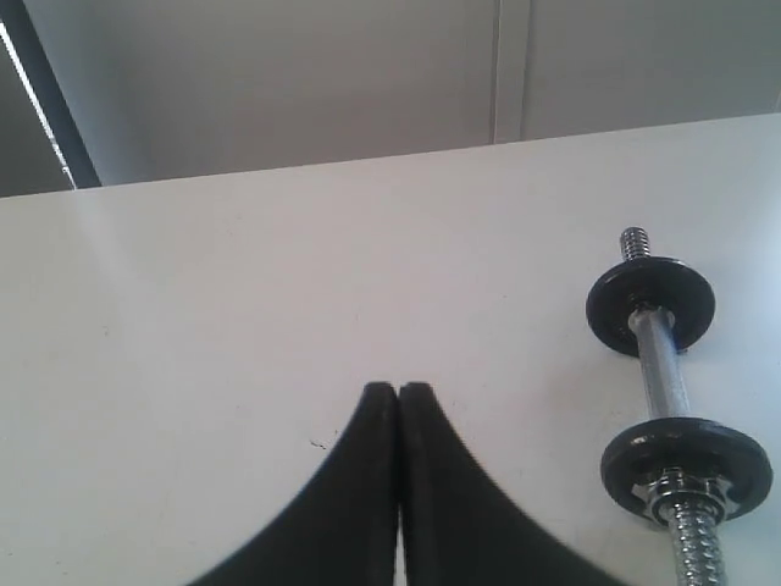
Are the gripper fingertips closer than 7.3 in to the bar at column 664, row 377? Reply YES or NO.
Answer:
NO
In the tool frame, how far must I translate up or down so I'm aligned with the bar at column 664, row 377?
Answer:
down: 5.3 in
